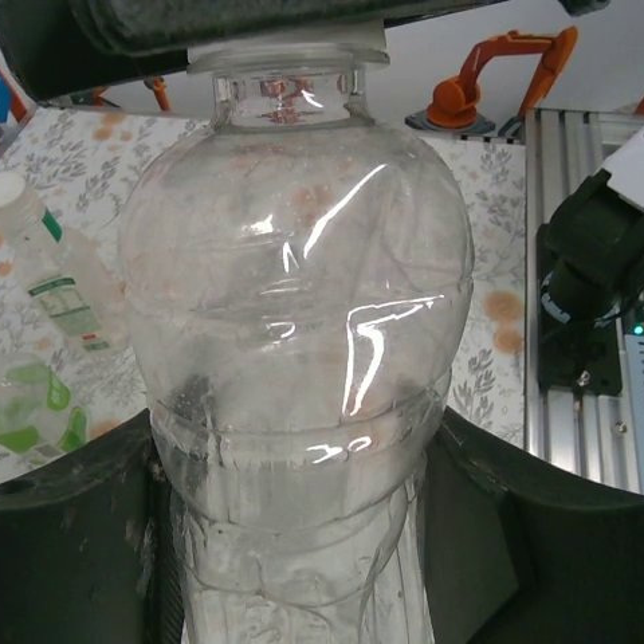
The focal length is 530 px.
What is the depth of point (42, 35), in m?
0.072
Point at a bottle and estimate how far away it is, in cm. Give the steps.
Pixel: (61, 271)
Endpoints: (23, 284), (87, 240)
Apparent size = √((87 - 23)² + (284 - 240)²) = 78 px
Actual size ≈ 6.4 cm
Distance = focal length · actual size / apparent size = 530 · 6.4 / 78 = 43.5 cm
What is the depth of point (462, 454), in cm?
8.9
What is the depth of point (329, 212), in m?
0.072
